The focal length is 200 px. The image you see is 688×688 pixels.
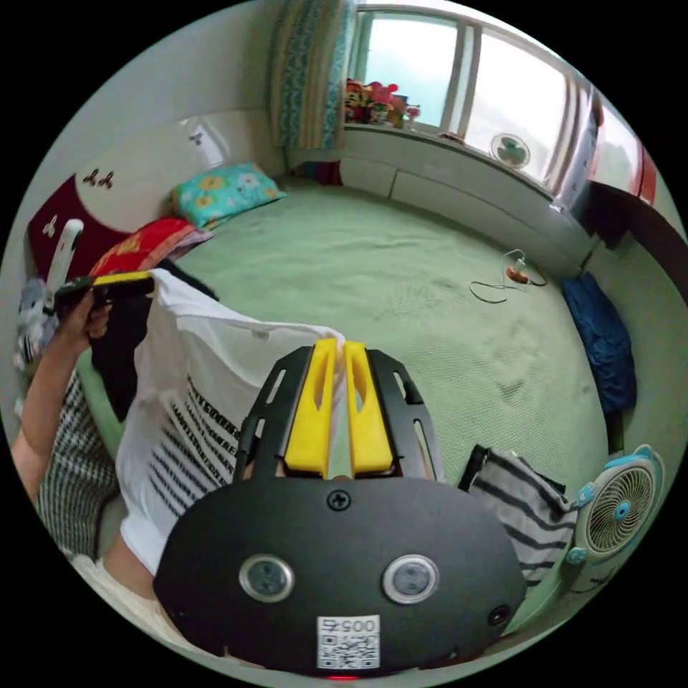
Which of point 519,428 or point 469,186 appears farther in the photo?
point 469,186

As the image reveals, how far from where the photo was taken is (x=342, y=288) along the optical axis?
461mm

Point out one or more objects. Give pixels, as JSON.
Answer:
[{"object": "small fan", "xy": [620, 512]}, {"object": "striped garment", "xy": [519, 502]}]

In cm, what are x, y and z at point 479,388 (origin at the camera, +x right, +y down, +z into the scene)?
(25.8, 7.4, 33.9)

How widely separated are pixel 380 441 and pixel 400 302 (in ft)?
1.425

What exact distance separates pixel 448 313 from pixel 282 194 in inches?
38.24

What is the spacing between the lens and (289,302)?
41.6 cm

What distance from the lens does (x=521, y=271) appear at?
1.980ft

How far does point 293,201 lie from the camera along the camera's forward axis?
810 mm

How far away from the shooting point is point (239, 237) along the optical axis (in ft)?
1.936

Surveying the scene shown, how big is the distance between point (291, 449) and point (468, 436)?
0.333 meters

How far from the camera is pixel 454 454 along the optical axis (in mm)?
267

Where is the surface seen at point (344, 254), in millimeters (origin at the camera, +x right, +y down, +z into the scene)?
(-9, -279, 552)

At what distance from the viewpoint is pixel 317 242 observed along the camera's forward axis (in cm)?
58.1

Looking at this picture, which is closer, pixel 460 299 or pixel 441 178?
pixel 460 299

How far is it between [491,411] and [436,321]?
0.230 metres

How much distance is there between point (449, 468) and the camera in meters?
0.254

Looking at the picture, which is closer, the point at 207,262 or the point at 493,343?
the point at 493,343
